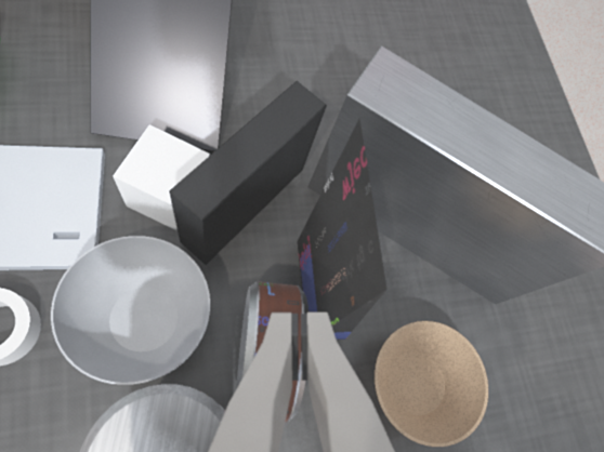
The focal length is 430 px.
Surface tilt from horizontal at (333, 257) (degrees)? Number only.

90

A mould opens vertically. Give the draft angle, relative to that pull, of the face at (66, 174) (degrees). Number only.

90

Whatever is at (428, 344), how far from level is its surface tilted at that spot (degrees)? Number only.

55

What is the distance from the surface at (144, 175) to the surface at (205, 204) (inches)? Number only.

2.8

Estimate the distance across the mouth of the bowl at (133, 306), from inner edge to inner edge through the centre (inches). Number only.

3.6

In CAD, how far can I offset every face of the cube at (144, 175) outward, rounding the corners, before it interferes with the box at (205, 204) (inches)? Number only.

0.2

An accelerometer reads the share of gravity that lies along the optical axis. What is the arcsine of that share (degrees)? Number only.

65

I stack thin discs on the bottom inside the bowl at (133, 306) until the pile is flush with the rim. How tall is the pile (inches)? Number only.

1.7

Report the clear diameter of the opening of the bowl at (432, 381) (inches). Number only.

3.1

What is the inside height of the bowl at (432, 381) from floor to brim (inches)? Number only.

1.0

